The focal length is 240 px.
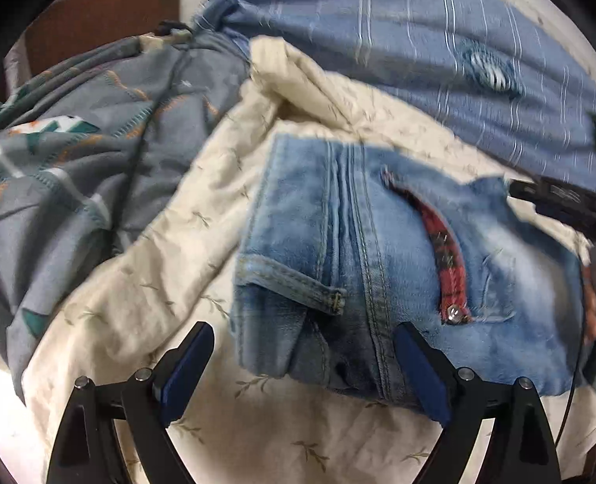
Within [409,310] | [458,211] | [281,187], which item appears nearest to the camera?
[409,310]

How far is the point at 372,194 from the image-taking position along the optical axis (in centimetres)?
13.9

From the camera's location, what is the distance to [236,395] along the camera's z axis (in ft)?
0.344

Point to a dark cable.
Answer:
(145,137)

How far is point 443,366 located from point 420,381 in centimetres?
1.1

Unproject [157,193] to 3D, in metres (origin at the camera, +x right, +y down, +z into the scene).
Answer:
(-0.109, -0.039, 0.161)

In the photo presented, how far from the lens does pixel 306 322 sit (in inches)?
3.65

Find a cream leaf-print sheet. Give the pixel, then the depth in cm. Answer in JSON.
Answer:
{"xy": [145, 287], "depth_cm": 11.2}

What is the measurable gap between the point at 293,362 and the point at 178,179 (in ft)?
0.543

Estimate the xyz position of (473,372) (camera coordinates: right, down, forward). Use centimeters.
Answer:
(6.2, 4.5, 5.9)

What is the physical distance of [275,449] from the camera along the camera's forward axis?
87 millimetres

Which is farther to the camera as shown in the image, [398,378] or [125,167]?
[125,167]

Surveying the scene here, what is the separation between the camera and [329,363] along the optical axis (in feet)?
0.294

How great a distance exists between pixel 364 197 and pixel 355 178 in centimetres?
1.7

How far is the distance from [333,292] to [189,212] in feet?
0.421

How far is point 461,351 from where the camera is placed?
0.091 metres

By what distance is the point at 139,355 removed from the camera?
98 mm

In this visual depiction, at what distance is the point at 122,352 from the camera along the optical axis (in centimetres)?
8.8

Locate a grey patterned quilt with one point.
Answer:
[86, 157]

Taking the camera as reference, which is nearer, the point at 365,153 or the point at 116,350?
the point at 116,350
